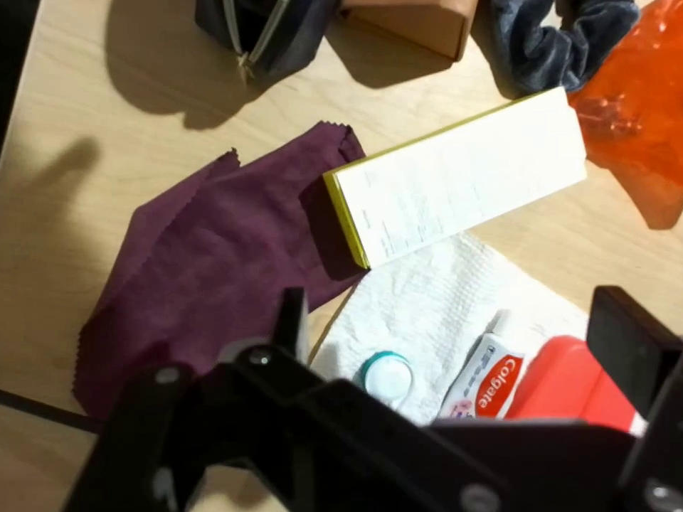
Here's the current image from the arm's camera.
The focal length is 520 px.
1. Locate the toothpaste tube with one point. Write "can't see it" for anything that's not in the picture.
<479, 383>
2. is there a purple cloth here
yes
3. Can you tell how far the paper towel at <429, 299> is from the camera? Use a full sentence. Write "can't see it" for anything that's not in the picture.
The paper towel at <429, 299> lies at roughly 30.5 cm from the camera.
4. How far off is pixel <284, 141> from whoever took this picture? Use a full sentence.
Measured from the camera, pixel <284, 141> is 27.8 cm away.
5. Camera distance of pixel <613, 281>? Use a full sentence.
The camera sees pixel <613, 281> at a depth of 32.6 cm.
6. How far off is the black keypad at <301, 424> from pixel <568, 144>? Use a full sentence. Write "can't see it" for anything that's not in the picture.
can't see it
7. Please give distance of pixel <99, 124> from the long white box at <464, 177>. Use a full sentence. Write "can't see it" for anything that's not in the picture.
In the real scene, pixel <99, 124> and the long white box at <464, 177> are separated by 18.4 cm, point to point.
